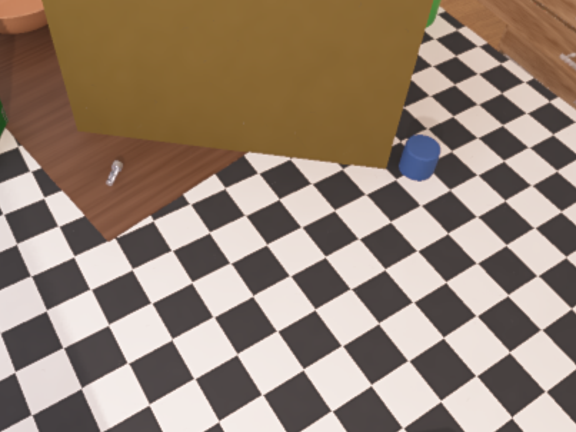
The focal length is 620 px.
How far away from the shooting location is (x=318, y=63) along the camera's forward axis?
0.500 metres

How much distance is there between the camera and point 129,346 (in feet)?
1.549

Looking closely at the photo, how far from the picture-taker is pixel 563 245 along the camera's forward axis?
555mm

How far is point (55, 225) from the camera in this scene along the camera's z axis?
532 millimetres

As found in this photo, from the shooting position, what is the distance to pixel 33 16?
0.634 meters

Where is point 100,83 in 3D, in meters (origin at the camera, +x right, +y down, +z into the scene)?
(-0.166, -0.118, 0.543)

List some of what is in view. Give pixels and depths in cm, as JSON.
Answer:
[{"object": "cylinder", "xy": [419, 158], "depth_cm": 56.4}]

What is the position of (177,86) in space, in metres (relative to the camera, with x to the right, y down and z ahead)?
(-0.096, -0.114, 0.536)

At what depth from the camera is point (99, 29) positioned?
495 mm

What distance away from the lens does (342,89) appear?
0.519m

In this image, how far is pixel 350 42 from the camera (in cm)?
48.0
